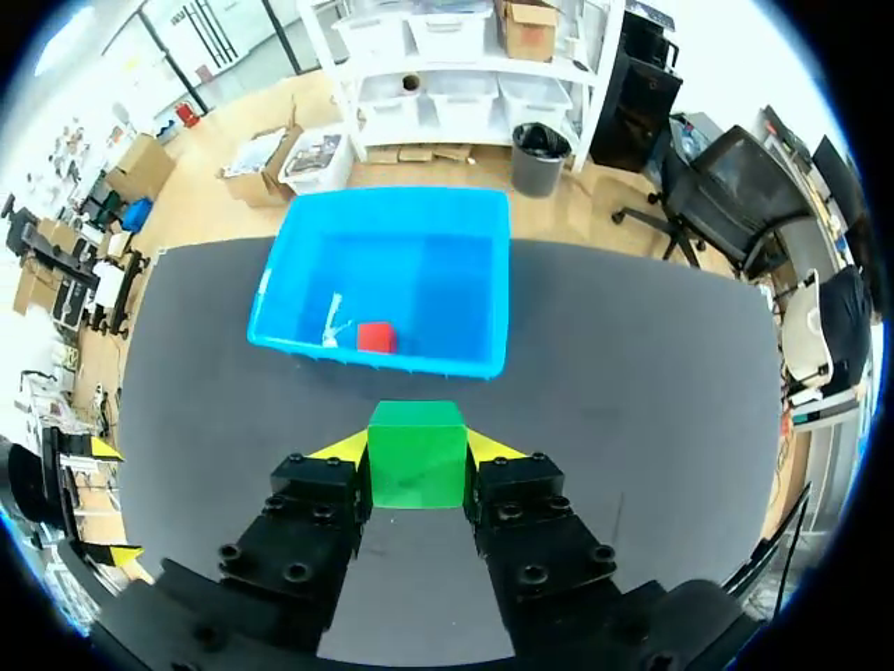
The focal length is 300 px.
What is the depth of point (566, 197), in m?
1.162
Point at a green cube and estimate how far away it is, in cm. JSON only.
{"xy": [416, 439], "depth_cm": 10.6}
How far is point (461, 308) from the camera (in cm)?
28.9
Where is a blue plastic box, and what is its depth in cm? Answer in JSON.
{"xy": [414, 257], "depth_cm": 31.2}
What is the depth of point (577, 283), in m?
0.286
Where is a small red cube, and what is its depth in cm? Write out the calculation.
Position in the image: (377, 336)
Edges: (358, 338), (396, 338)
Apparent span = 396 − 358 = 38 px
Actual span ≈ 3.4 cm
Depth = focal length × actual span ÷ apparent span = 300 × 3.4 ÷ 38 = 26.8 cm
